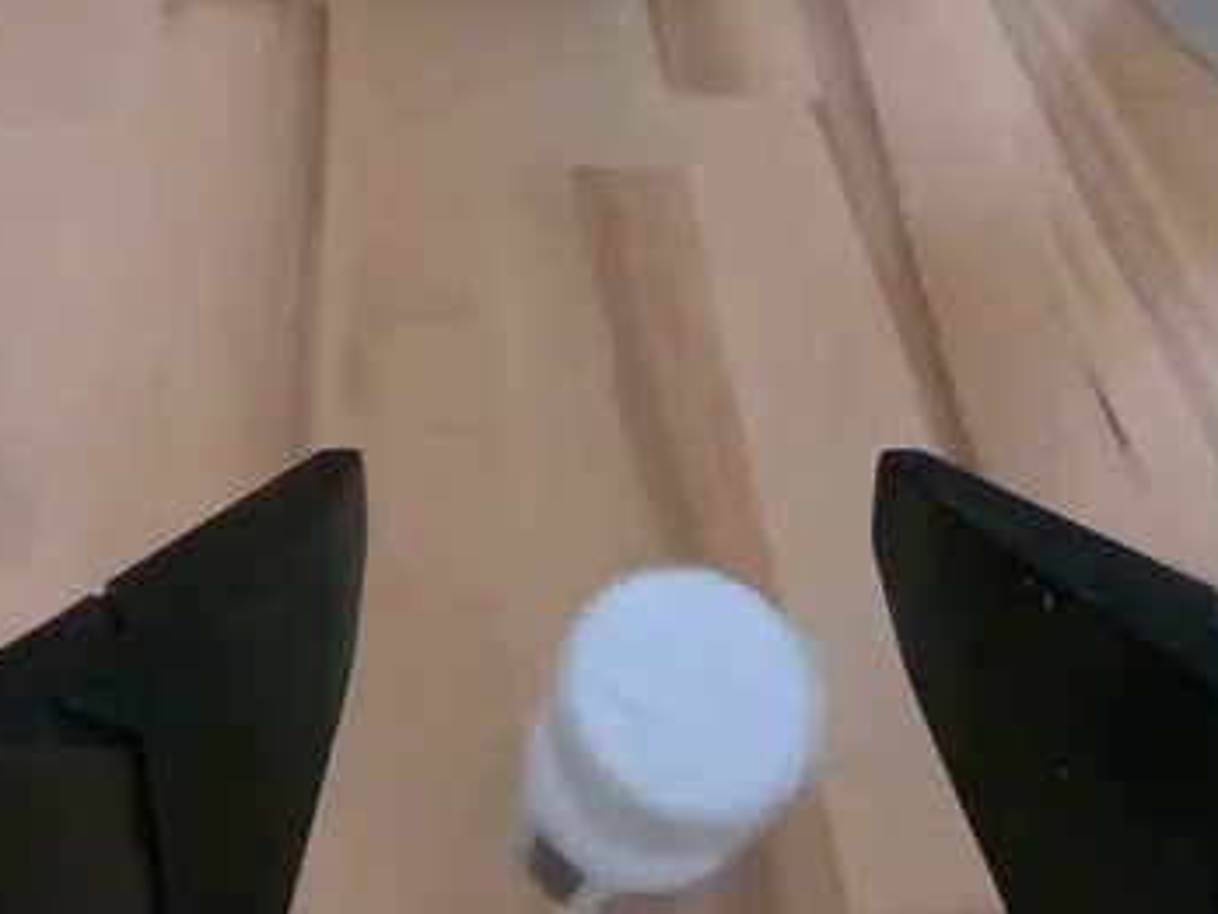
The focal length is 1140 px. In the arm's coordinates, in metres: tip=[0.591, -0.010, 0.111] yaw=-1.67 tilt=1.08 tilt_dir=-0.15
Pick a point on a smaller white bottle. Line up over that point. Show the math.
Smaller white bottle: pixel (680, 730)
Spot straight below the gripper: (571, 682)
Error right in the picture ~ 0.014 m
Error up in the picture ~ -0.007 m
Picture right, in the arm's axes = (cos(yaw), sin(yaw)) = (cos(-1.67), sin(-1.67)) = (-0.099, -0.995)
Picture up, in the arm's axes = (-sin(yaw), cos(yaw)) = (0.995, -0.099)
Move = error right * picture right + error up * picture up = 0.014 * (-0.099, -0.995) + (-0.007) * (0.995, -0.099) = (-0.008, -0.013) m
New position = tip + move = (0.591, -0.010) + (-0.008, -0.013) = (0.583, -0.023) m
Distance to move = sqrt((-0.008)**2 + (-0.013)**2) = 0.015 m
Lined up before moving (within 0.02 m)? 0.015 < 0.02, so yes
